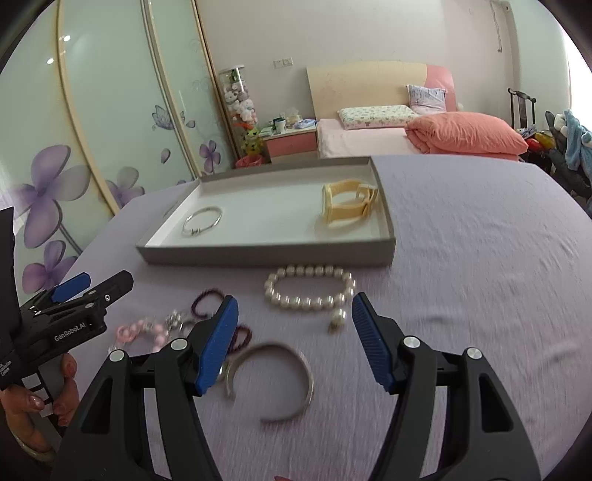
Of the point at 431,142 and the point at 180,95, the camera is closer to the point at 431,142.
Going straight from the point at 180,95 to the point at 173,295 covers 168.3 cm.
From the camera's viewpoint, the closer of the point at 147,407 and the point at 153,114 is the point at 147,407.
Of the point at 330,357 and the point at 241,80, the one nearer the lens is the point at 330,357.
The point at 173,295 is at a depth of 23.1 cm.
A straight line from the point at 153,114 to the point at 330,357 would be 154.0 cm long.
